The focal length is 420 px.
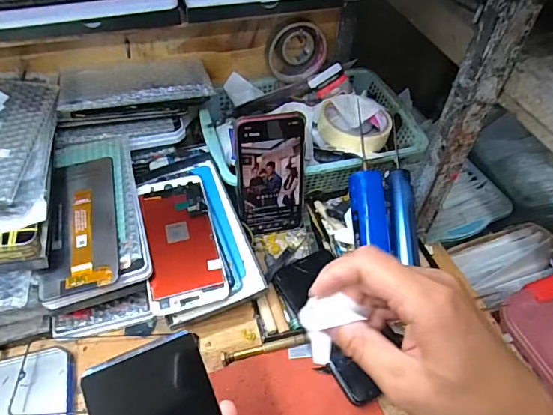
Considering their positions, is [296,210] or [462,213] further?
[462,213]

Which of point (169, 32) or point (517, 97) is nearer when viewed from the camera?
point (517, 97)

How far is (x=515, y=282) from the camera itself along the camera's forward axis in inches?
22.75

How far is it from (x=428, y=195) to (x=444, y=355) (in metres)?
0.273

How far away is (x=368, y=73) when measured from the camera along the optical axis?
61.5 centimetres

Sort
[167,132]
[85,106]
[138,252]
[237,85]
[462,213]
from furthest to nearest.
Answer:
[462,213]
[237,85]
[167,132]
[85,106]
[138,252]

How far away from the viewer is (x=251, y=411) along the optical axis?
383 millimetres

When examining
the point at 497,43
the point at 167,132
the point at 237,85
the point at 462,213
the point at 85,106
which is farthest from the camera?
the point at 462,213

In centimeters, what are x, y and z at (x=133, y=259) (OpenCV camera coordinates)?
(-13.4, 4.9, 39.6)

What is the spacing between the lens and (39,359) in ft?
1.335

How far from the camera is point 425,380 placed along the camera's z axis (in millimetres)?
227

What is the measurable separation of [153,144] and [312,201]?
20.6cm

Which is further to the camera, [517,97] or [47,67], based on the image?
[47,67]

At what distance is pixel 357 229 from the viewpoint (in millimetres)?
465

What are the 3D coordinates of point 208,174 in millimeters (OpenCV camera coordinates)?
(-81, -39, 504)

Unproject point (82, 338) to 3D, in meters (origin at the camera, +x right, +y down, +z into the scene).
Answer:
(-0.196, 0.132, 0.427)

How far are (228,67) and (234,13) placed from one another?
0.124 metres

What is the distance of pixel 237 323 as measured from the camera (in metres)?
0.443

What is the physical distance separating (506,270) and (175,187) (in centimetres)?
45.6

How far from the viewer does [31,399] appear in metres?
0.389

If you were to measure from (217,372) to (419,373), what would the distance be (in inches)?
8.98

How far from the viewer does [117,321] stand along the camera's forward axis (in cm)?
42.5

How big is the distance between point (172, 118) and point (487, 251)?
0.475m
